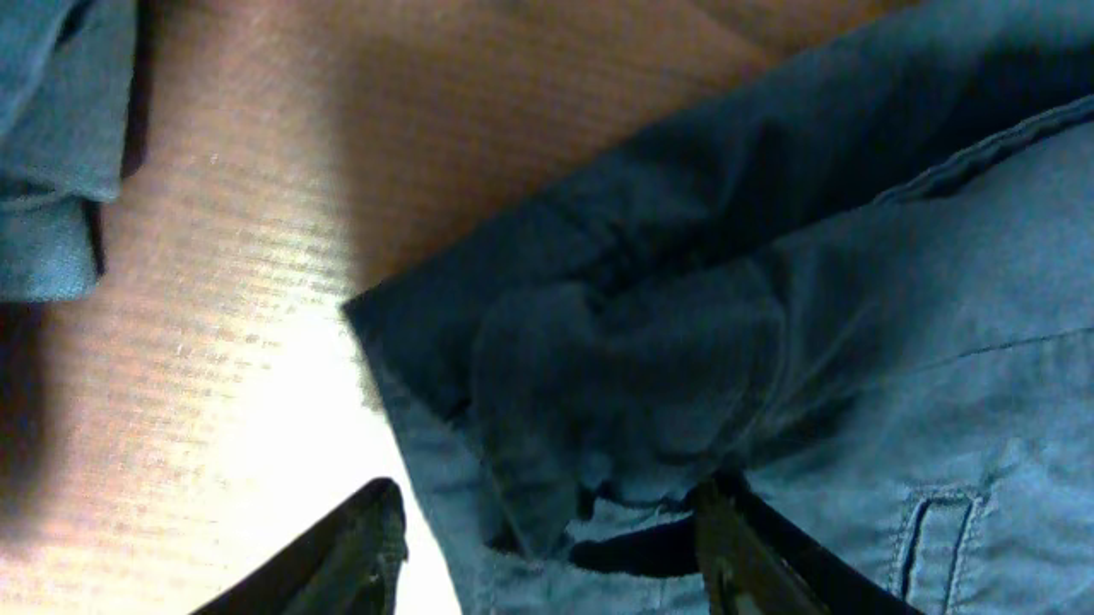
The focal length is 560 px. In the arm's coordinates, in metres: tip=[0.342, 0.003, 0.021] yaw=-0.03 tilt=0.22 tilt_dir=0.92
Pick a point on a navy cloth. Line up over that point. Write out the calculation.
Navy cloth: at (86, 103)
Where the gripper would land: (538, 470)
Offset right in the image ~ -0.068 m
Offset up in the image ~ 0.064 m
Image right, in the arm's axes = (cos(yaw), sin(yaw)) = (cos(-0.03), sin(-0.03)) = (1.000, -0.030)
Image up, in the arm's axes = (-sin(yaw), cos(yaw)) = (0.030, 1.000)
Move = offset right * image right + offset up * image up = -0.068 * (1.000, -0.030) + 0.064 * (0.030, 1.000) = (-0.066, 0.066) m
Target = tip + move = (0.342, 0.003) + (-0.066, 0.066) = (0.276, 0.069) m
Length of the move = sqrt((-0.066)**2 + 0.066**2) = 0.093 m
Lined up before the move (within 0.02 m)? 0.093 >= 0.02, so no
